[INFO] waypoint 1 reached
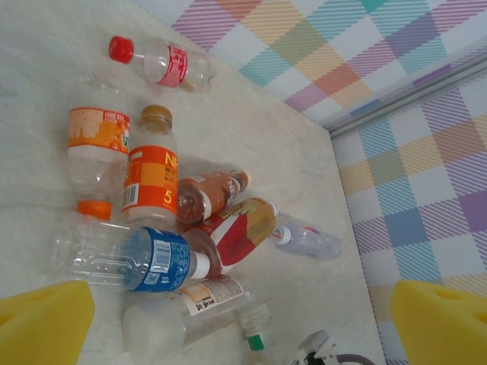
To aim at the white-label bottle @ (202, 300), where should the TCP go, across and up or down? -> left by 0.039m / down by 0.176m
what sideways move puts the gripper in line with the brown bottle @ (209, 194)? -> left by 0.036m
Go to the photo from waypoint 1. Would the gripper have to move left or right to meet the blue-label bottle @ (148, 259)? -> left
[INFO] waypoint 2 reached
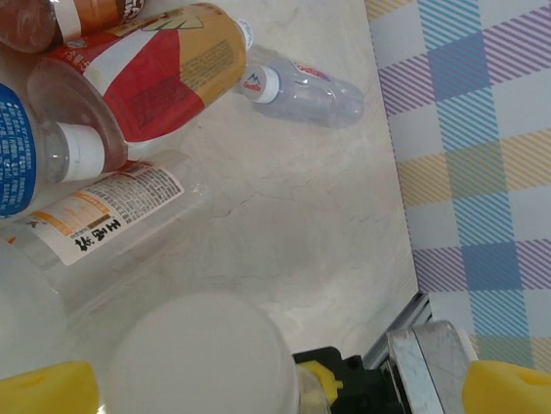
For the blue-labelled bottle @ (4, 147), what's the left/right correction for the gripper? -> left by 0.112m
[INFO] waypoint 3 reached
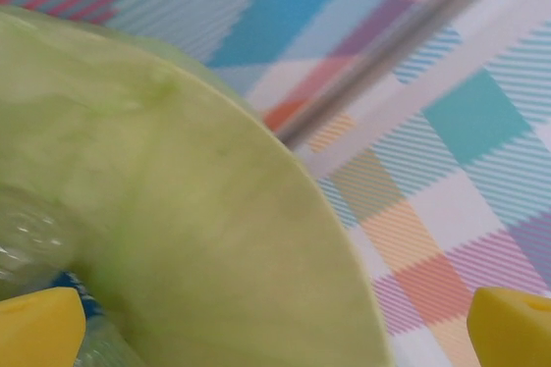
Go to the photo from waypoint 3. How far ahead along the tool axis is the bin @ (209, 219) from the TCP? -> about 0.138m
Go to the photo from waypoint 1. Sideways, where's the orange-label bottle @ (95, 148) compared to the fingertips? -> left by 0.140m
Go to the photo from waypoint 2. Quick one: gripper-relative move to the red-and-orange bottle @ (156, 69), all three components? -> left by 0.068m / up by 0.063m / forward by 0.167m
